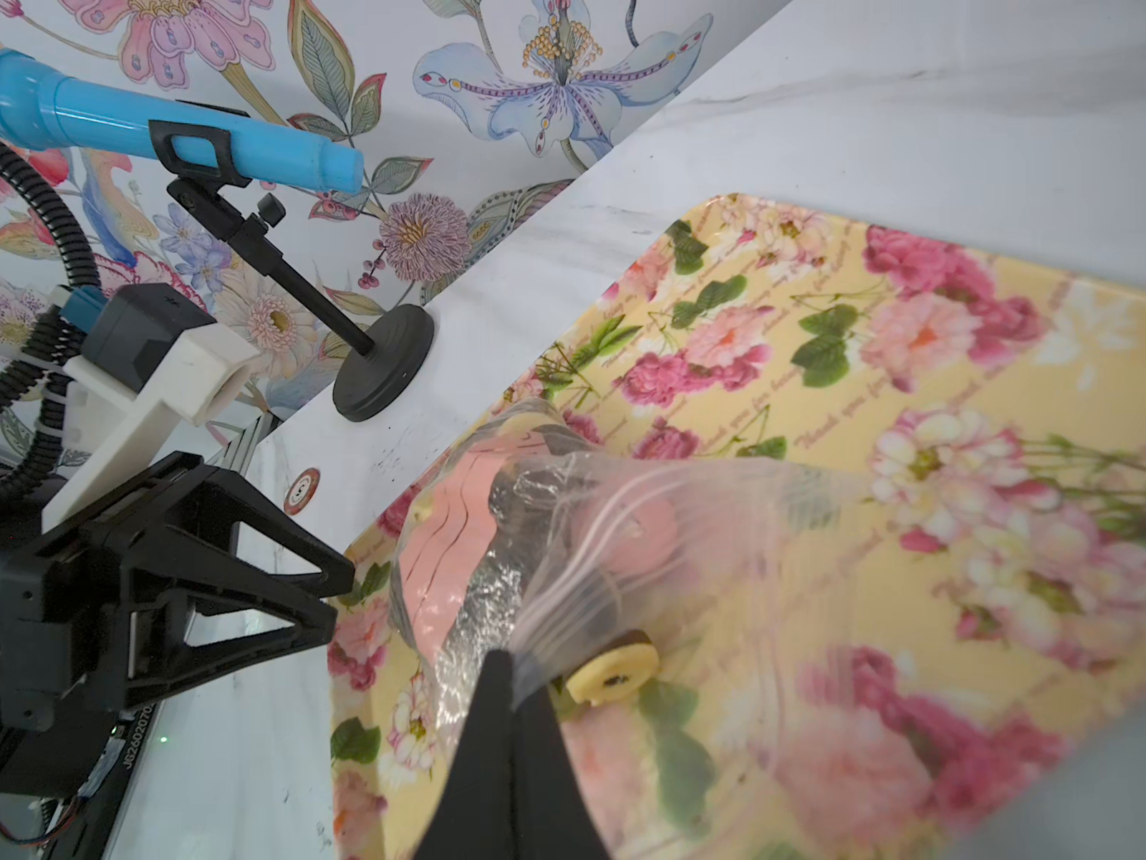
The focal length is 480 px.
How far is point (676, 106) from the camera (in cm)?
35.1
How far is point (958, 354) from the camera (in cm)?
14.8
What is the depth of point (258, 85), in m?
0.382
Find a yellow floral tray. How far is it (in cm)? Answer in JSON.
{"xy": [1010, 386], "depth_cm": 13.5}
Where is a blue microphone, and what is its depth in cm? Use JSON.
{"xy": [41, 109], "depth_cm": 27.8}
